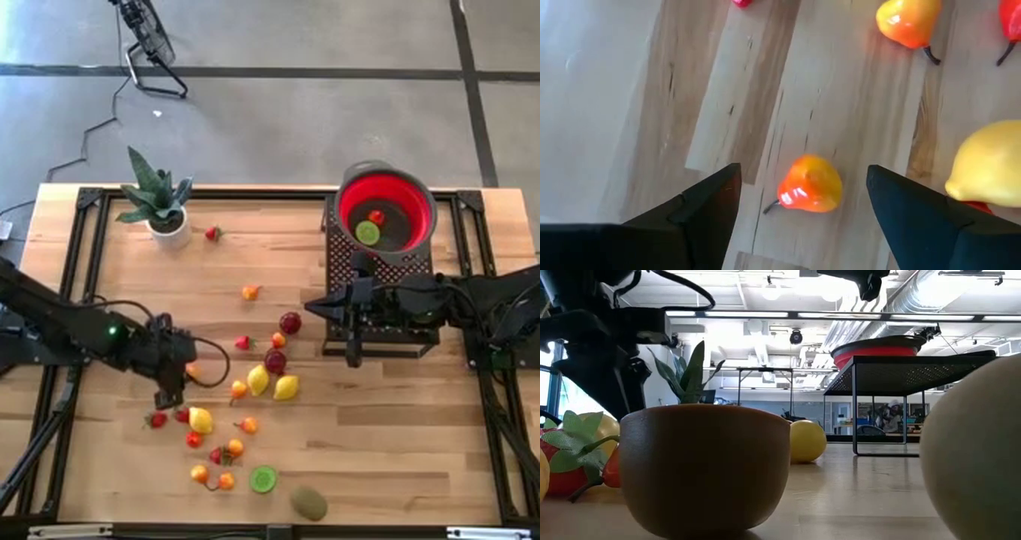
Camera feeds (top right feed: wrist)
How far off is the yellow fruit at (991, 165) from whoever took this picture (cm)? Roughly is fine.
about 12 cm
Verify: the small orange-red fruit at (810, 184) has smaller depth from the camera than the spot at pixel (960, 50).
yes
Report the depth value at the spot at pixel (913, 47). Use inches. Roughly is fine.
about 6 in
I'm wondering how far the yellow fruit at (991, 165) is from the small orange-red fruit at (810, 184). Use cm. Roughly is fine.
about 9 cm
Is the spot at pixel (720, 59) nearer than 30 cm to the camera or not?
yes
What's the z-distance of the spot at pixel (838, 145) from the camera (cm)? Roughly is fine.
about 15 cm
